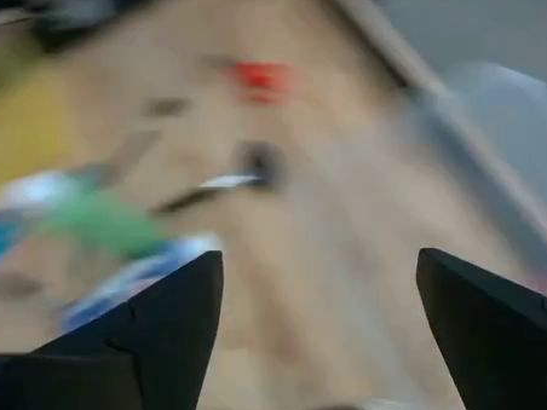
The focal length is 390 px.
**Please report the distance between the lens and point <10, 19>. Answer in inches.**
22.0 in

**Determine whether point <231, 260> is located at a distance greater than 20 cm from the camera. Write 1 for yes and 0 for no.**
1

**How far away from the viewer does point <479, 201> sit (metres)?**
0.376 m

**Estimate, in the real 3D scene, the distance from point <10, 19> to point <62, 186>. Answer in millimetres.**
257 mm

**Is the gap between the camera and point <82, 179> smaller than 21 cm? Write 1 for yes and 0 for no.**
0

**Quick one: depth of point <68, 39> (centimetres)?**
61.0 cm

